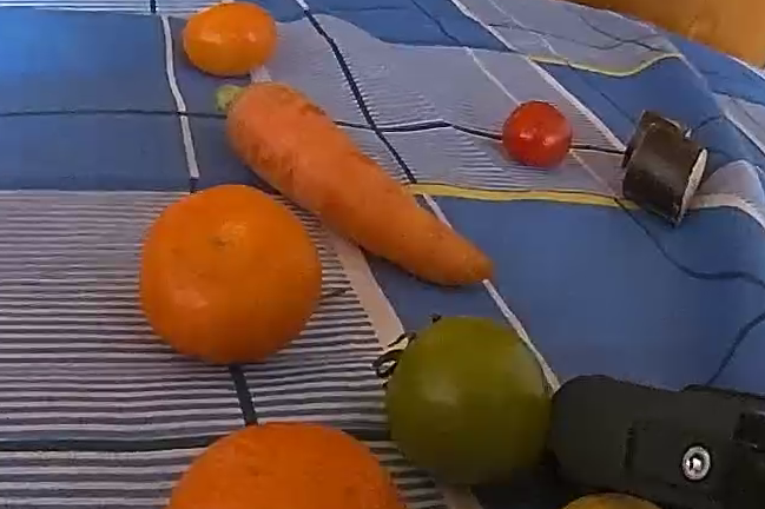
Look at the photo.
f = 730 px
- Test: the carrot width greater than 1.5in?
(A) No
(B) Yes
- (A) No
- How far from the camera would you say the carrot is?
(A) 17.8in
(B) 8.6in
(C) 36.9in
(D) 4.2in
- (B) 8.6in
